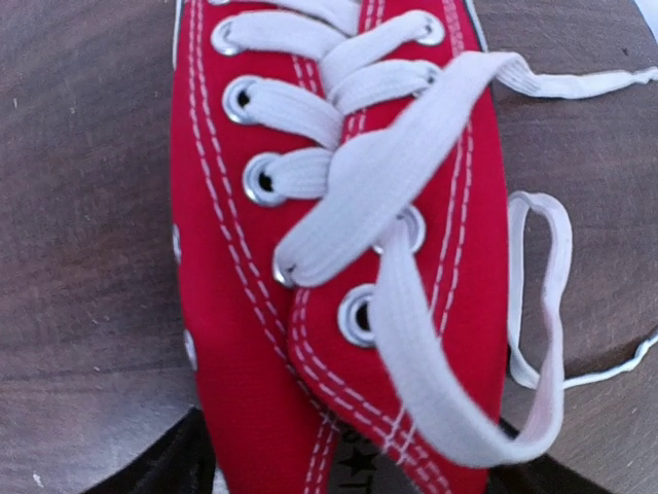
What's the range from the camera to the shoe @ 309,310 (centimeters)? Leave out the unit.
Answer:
5
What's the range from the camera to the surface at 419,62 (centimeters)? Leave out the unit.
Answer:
6
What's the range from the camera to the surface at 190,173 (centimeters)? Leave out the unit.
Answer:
6
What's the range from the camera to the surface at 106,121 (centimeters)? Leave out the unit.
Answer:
10
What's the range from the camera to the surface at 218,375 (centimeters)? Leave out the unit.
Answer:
5
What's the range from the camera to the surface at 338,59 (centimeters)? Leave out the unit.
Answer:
6
